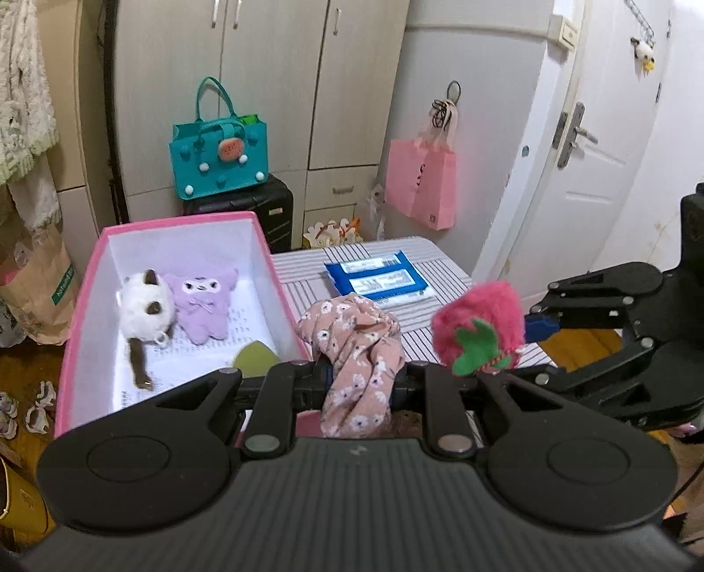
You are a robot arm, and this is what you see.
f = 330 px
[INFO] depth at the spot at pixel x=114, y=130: 78.5 centimeters
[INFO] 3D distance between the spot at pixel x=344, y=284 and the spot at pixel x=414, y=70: 110.4 centimeters
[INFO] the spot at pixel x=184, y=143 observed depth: 78.1 centimeters
